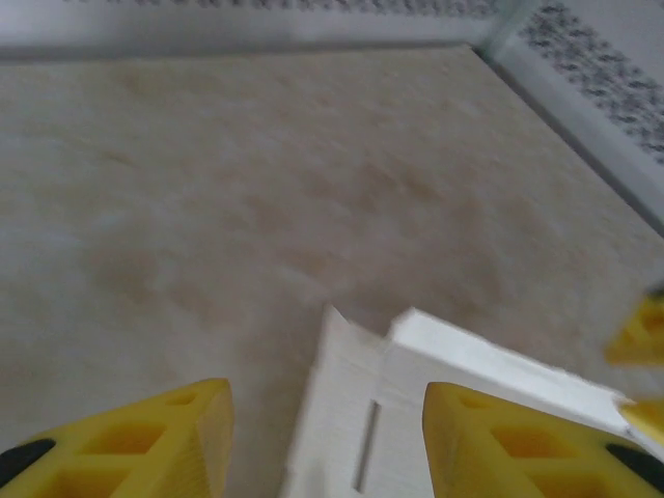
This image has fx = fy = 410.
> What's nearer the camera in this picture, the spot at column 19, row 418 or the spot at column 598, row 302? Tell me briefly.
That would be the spot at column 19, row 418.
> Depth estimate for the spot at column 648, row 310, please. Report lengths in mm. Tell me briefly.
Roughly 191mm.
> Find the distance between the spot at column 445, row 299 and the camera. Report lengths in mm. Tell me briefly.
Approximately 344mm.
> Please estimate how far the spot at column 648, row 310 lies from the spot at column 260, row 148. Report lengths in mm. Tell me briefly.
Somewhere around 298mm.
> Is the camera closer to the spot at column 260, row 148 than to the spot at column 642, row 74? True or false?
true
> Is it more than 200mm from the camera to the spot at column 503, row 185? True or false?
true
